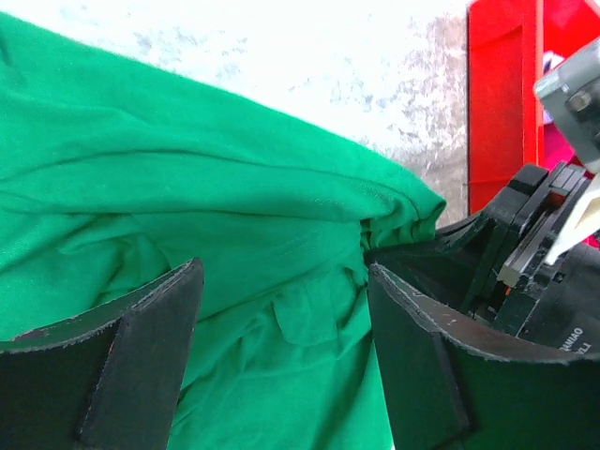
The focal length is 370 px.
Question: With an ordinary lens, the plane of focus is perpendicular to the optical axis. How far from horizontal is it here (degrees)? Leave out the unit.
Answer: 35

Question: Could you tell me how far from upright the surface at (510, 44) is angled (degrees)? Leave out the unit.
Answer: 11

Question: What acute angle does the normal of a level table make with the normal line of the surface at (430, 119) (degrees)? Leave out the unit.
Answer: 0

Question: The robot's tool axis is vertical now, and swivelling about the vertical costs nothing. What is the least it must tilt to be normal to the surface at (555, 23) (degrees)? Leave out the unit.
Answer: 77

